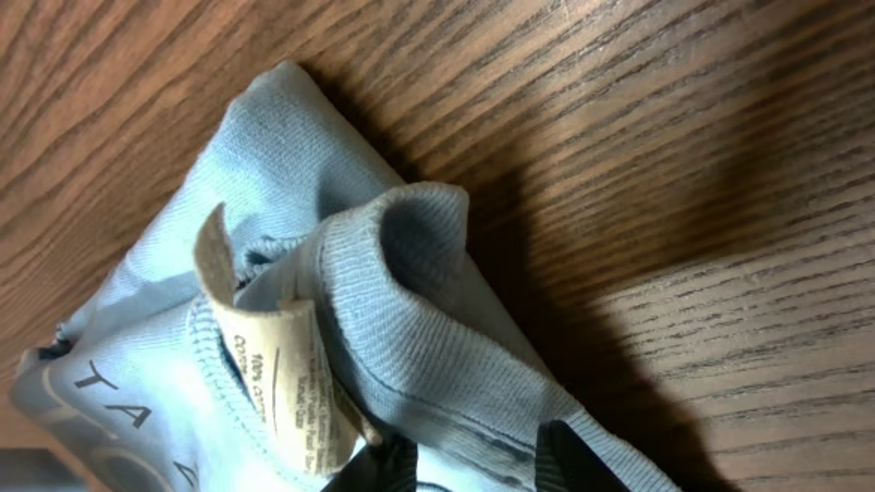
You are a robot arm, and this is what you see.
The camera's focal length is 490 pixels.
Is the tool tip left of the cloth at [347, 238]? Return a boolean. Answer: false
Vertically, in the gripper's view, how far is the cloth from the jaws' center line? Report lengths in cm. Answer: 4.2 up
